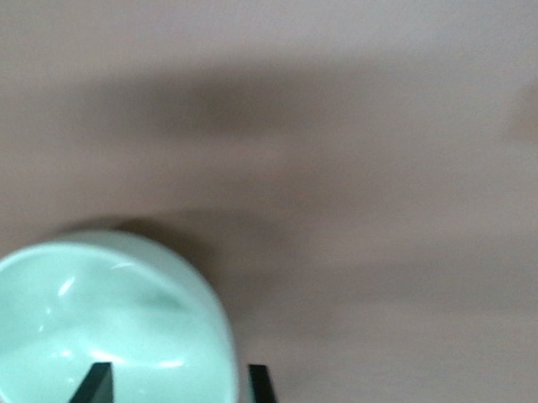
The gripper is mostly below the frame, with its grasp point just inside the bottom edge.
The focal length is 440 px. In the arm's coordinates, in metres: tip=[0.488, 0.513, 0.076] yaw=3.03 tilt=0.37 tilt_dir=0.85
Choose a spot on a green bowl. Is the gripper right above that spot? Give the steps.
Green bowl: at (71, 302)
Going straight down, the gripper lands at: (205, 321)
Offset right in the picture ≈ -0.085 m
Offset up in the picture ≈ -0.018 m (measured parallel to the ground, though from here the point appears above the landing spot)
Picture right, in the arm's axes = (cos(yaw), sin(yaw)) = (cos(3.03), sin(3.03)) = (-0.994, 0.111)
Picture up, in the arm's axes = (-sin(yaw), cos(yaw)) = (-0.111, -0.994)
Move = offset right × picture right + offset up × picture up = -0.085 × (-0.994, 0.111) + (-0.018) × (-0.111, -0.994) = (0.086, 0.008) m
Goal = tip + move = (0.488, 0.513) + (0.086, 0.008) = (0.574, 0.521) m
Length of the move = √(0.086² + 0.008²) = 0.086 m
Lined up (within 0.02 m)? 0.086 ≥ 0.02, so no
